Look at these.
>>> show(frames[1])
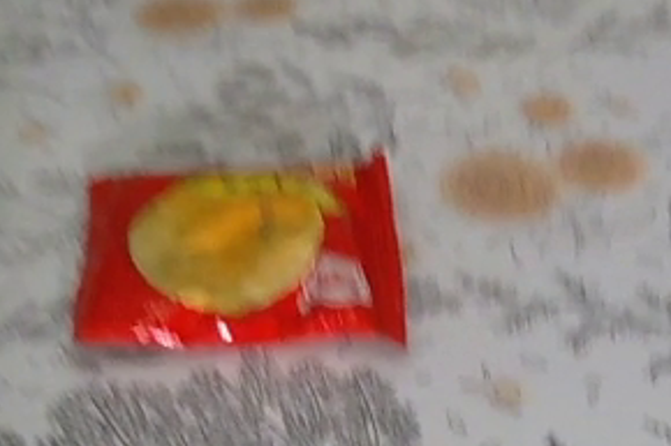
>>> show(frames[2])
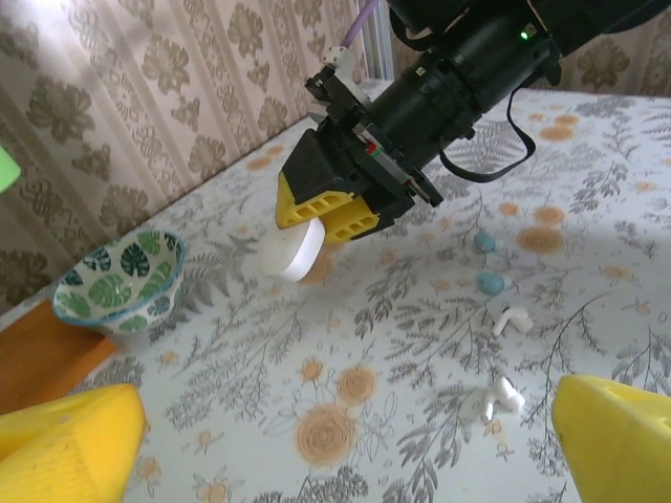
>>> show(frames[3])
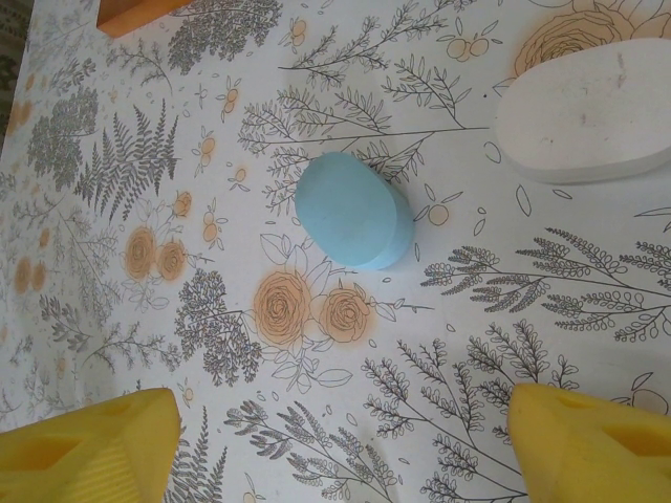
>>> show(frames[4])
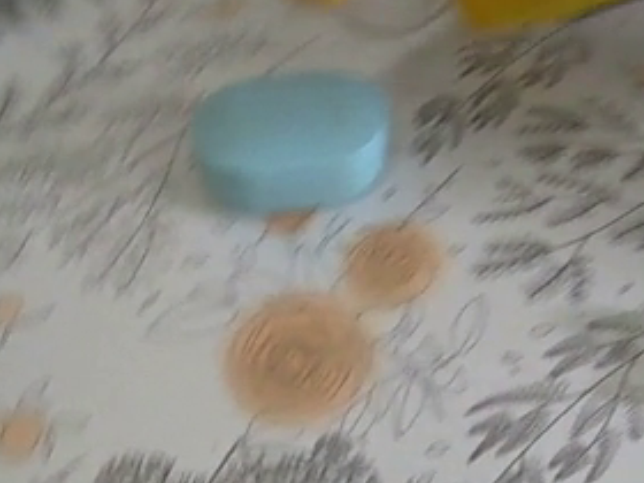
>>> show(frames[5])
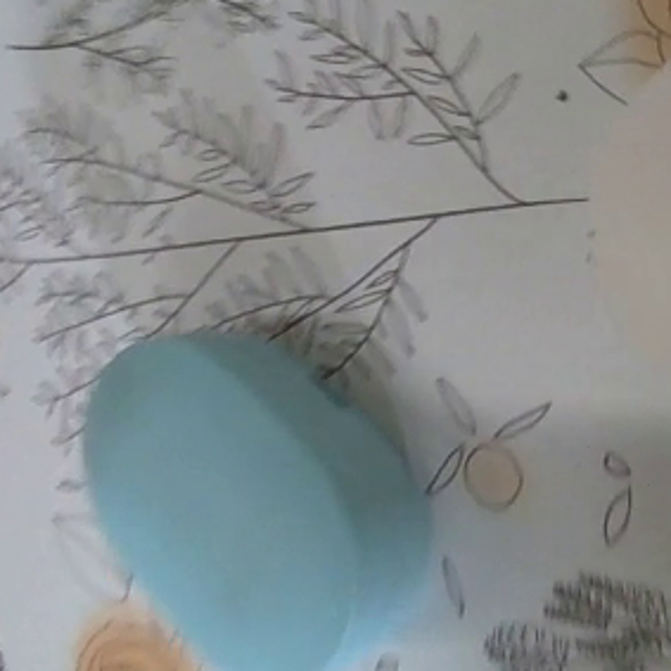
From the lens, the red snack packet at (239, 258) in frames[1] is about 10.9 inches away.
